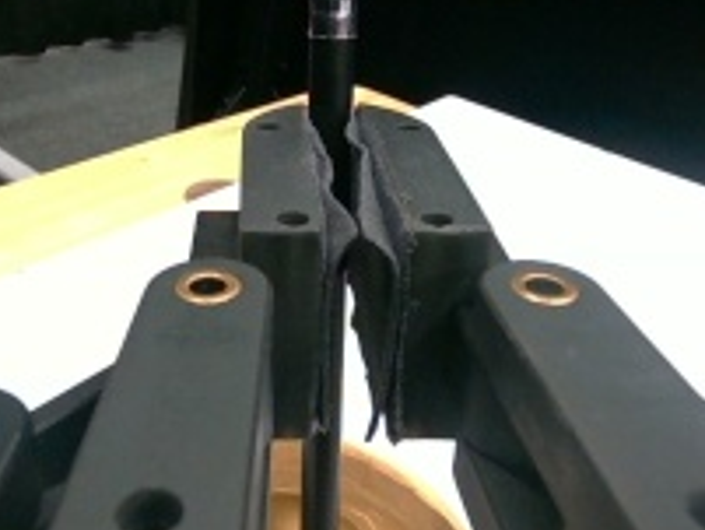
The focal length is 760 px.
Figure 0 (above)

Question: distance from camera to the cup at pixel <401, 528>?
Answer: roughly 15.6 cm

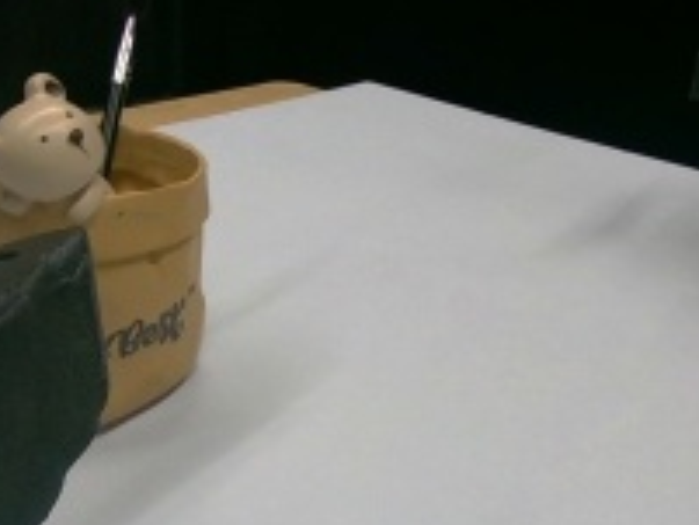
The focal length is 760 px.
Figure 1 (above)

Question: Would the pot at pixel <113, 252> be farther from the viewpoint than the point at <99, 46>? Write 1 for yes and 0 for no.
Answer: 0

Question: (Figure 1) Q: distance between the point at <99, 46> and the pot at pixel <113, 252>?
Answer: roughly 269.7 cm

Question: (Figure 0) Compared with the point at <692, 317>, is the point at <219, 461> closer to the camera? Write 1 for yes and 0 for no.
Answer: 1

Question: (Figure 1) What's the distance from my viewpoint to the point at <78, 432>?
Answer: roughly 8.8 cm

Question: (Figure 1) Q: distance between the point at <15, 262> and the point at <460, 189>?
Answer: roughly 42.2 cm

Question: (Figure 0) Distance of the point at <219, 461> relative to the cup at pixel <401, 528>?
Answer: roughly 10.9 cm

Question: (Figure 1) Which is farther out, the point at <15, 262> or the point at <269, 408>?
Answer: the point at <269, 408>

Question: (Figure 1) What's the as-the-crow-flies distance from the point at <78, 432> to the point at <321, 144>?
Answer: roughly 46.7 cm

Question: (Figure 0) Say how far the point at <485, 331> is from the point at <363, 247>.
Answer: roughly 2.3 cm

